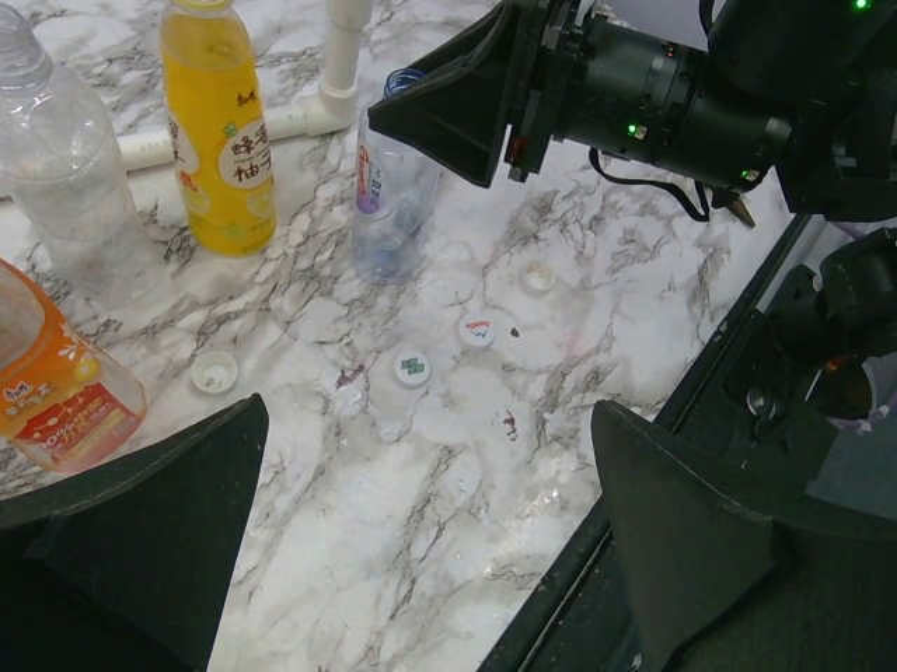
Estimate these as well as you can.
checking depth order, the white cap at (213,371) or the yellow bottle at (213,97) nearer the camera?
Should be the yellow bottle.
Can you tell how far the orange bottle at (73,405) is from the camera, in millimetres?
The depth is 265 millimetres.
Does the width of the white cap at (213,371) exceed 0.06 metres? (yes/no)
no
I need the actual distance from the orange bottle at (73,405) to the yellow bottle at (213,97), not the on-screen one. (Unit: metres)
I get 0.18 metres.
